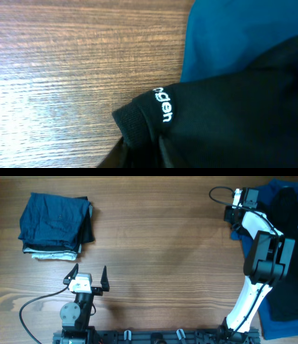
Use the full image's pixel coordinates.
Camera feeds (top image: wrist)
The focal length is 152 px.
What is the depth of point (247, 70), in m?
0.11
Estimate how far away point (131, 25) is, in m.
0.12
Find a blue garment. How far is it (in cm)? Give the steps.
Position in the image: (233, 32)
Edge pixels: (185, 41), (282, 41)
Size in the image = 282 − 185 = 97 px
Actual size ≈ 7.8 cm
Distance from the camera = focal length × actual size / size in the image = 152 × 7.8 / 97 = 12.2 cm
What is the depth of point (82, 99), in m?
0.11
